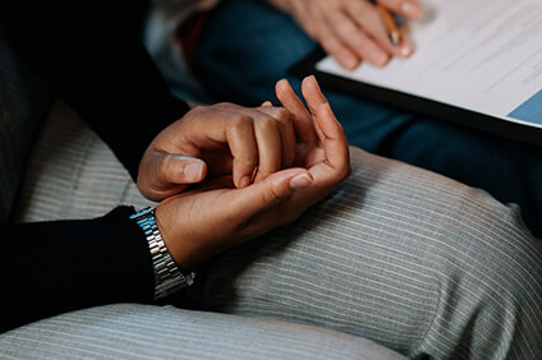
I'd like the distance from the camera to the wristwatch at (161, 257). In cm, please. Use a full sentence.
From the viewpoint of this photo, the wristwatch at (161, 257) is 82.3 centimeters away.
